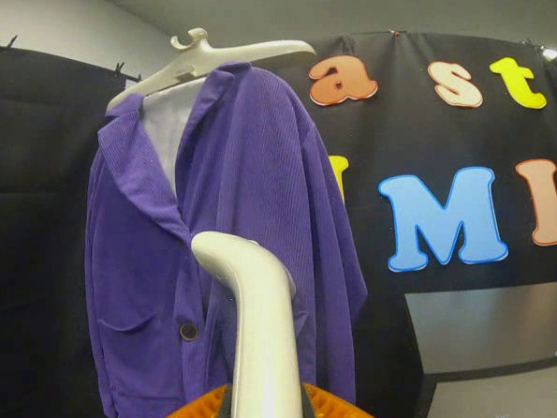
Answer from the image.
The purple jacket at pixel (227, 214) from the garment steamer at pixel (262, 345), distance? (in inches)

Straight line: 8.8in.

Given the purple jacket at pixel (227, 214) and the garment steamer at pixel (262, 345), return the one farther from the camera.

I'd go with the purple jacket.

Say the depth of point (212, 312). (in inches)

Depth: 11.8in.

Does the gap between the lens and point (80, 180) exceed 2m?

No

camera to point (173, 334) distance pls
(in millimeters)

Looks like 319mm.

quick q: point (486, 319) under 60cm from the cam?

Yes

